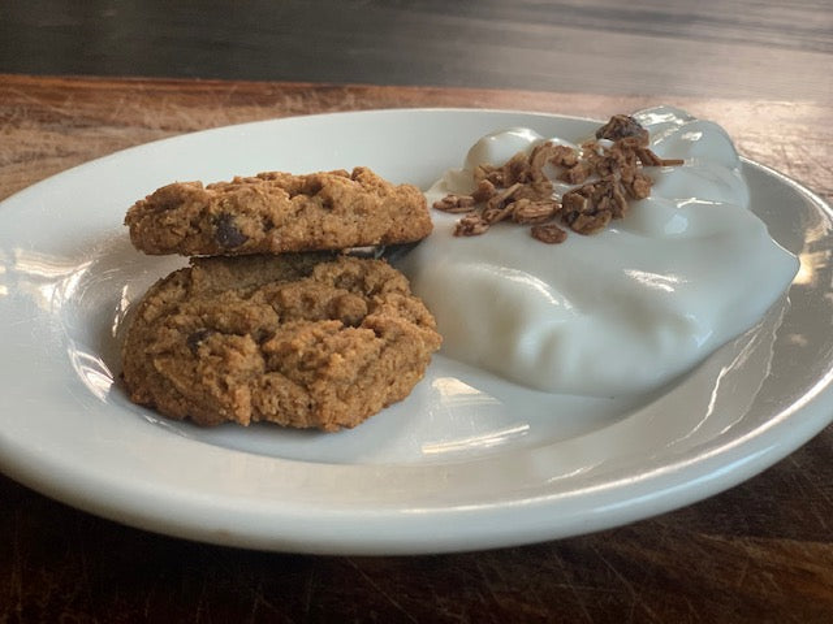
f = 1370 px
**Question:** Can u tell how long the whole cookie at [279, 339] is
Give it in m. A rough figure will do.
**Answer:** 0.07 m.

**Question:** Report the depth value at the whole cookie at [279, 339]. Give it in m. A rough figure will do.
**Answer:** 0.28 m.

